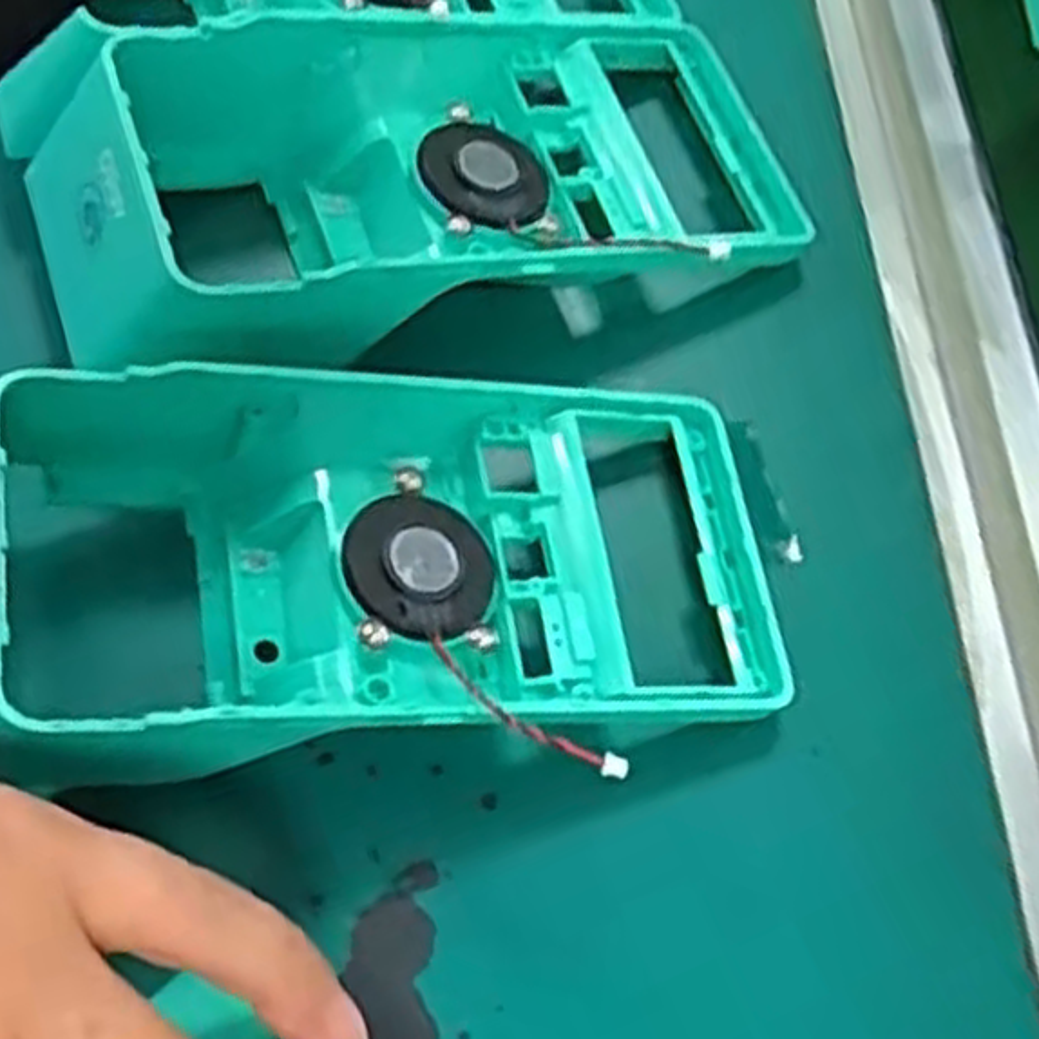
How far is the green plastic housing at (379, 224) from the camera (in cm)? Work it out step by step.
Endpoints: (31, 205), (771, 145)
Physical size: about 18.3 cm
Size in pixels = sqrt((771 - 31)^2 + (205 - 145)^2) = 742 px
Focal length: about 1340 px
Distance from the camera = focal length * physical size / size in pixels = 1340 * 18.3 / 742 = 33.0 cm
